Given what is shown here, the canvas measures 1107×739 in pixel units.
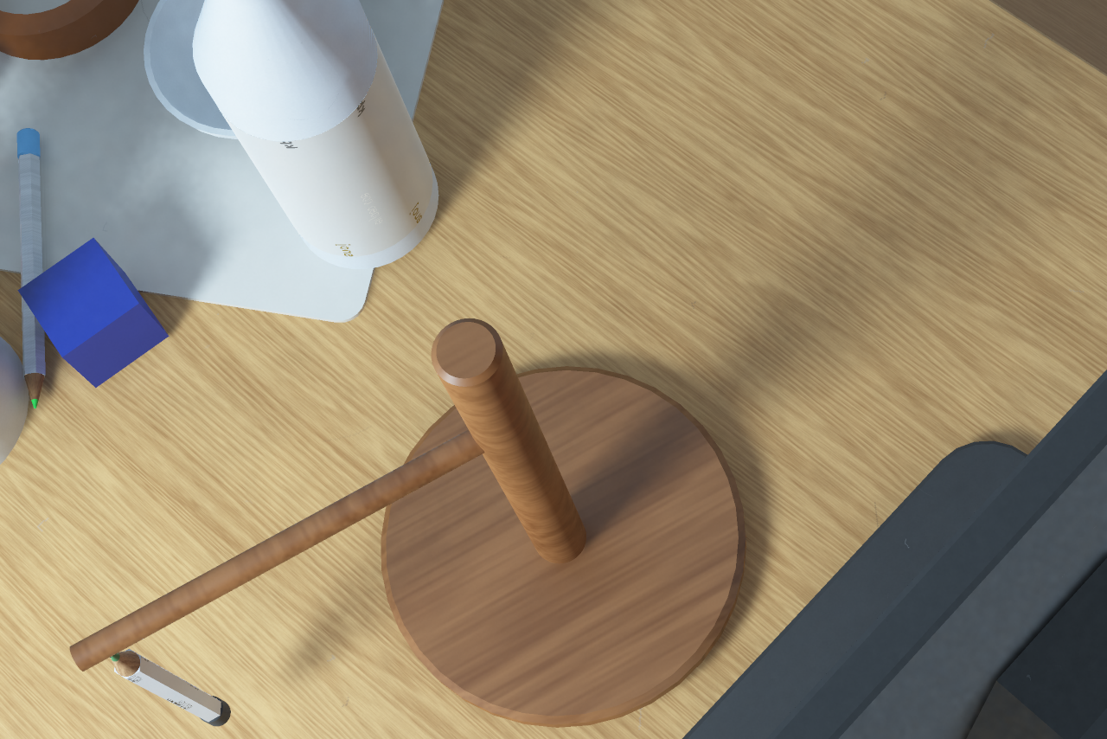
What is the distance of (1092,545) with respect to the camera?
0.43m

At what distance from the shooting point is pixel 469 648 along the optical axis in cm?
77.6

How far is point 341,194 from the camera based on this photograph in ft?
2.57

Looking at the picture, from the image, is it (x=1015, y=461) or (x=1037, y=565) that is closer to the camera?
(x=1037, y=565)

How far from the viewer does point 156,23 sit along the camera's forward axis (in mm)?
878

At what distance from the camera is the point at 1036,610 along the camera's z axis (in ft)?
1.44

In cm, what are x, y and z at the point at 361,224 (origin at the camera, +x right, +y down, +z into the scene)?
(-8.5, -6.4, 81.2)

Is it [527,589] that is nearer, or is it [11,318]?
[527,589]

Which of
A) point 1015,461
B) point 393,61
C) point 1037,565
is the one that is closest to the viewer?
point 1037,565

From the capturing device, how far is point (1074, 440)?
293mm

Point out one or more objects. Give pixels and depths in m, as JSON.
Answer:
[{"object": "block", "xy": [92, 313], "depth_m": 0.820}]

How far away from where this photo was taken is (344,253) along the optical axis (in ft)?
2.75

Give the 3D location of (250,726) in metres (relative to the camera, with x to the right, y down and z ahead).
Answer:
(-0.130, 0.153, 0.792)

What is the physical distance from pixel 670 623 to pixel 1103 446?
0.49 metres

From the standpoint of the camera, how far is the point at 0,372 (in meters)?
0.83

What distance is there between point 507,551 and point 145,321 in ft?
0.65

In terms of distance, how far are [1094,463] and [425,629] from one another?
0.51 m

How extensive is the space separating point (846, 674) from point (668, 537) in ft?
1.63
